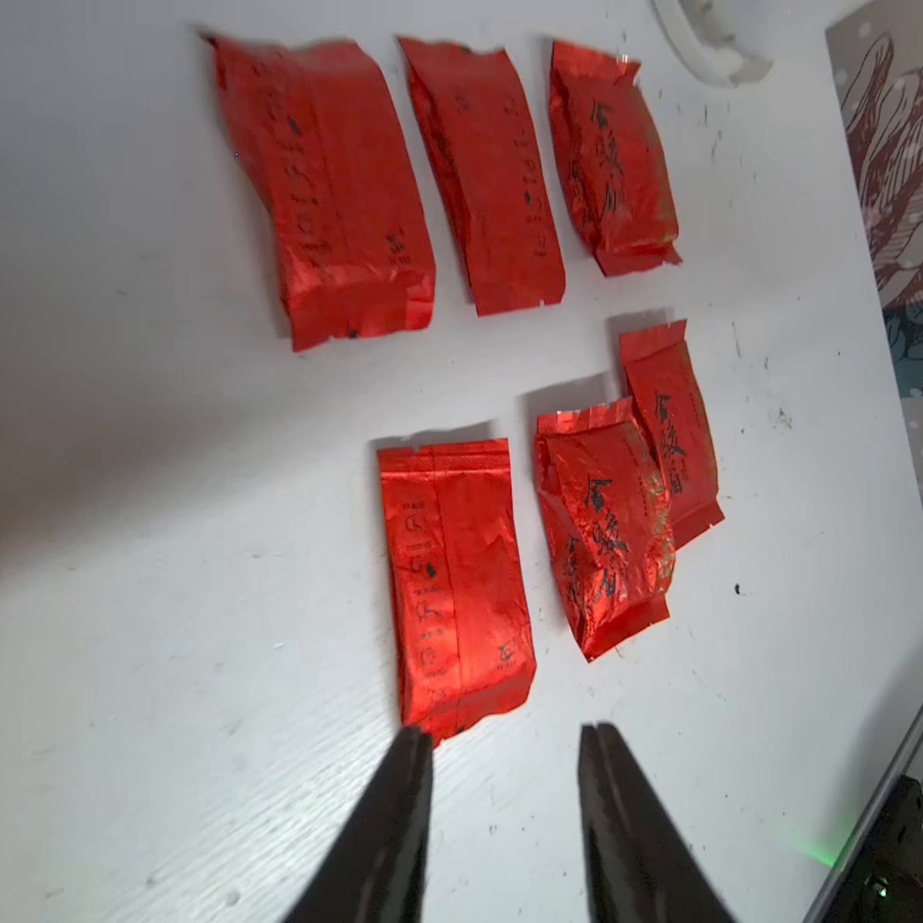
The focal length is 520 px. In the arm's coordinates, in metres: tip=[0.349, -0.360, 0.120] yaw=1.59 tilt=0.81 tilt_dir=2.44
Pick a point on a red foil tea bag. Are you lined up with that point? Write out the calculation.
Red foil tea bag: pixel (465, 648)
Where the gripper would land if it went straight down: (339, 633)
Offset right in the picture ≈ 0.042 m
Offset up in the picture ≈ -0.007 m
Picture right, in the arm's axes = (cos(yaw), sin(yaw)) = (cos(1.59), sin(1.59)) = (-0.019, 1.000)
Picture up, in the arm's axes = (-sin(yaw), cos(yaw)) = (-1.000, -0.019)
Move = offset right × picture right + offset up × picture up = 0.042 × (-0.019, 1.000) + (-0.007) × (-1.000, -0.019) = (0.006, 0.042) m
Target = tip + move = (0.349, -0.360) + (0.006, 0.042) = (0.355, -0.318) m
Distance to move = √(0.006² + 0.042²) = 0.042 m
Lined up (within 0.02 m)? 0.042 ≥ 0.02, so no
